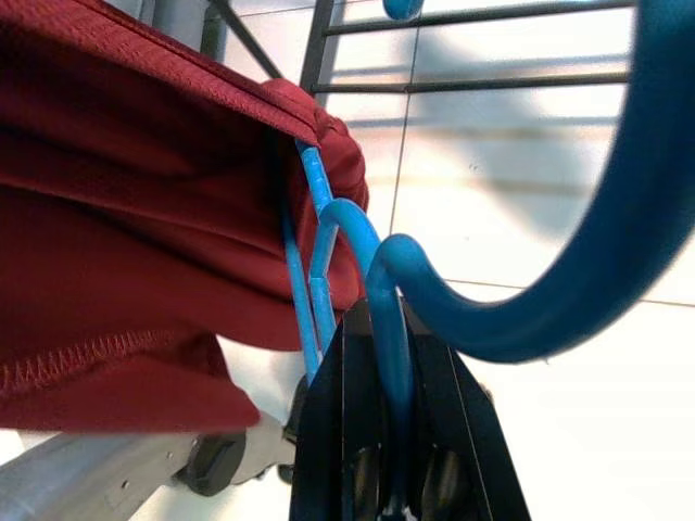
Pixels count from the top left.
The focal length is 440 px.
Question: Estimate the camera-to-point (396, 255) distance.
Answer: 6.7 centimeters.

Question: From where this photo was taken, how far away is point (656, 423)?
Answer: 57.8 centimeters.

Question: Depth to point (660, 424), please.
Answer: 57.6 centimeters.

